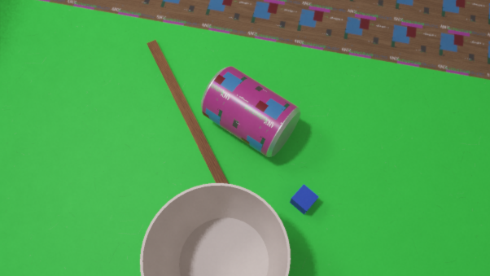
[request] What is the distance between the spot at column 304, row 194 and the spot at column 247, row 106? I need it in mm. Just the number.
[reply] 129
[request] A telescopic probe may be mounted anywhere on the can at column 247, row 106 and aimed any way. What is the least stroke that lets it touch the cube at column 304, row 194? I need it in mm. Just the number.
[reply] 54
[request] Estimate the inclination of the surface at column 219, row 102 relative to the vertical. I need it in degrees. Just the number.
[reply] 50
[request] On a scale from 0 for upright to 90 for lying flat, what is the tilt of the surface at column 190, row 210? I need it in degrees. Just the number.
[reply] 10
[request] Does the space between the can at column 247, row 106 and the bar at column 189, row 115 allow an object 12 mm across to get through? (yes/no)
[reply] Yes.
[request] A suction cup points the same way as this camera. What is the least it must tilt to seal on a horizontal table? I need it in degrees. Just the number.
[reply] 23
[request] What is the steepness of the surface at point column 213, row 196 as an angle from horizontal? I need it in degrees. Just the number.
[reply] 83
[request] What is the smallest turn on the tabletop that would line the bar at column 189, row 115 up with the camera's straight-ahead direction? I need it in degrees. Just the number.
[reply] 22
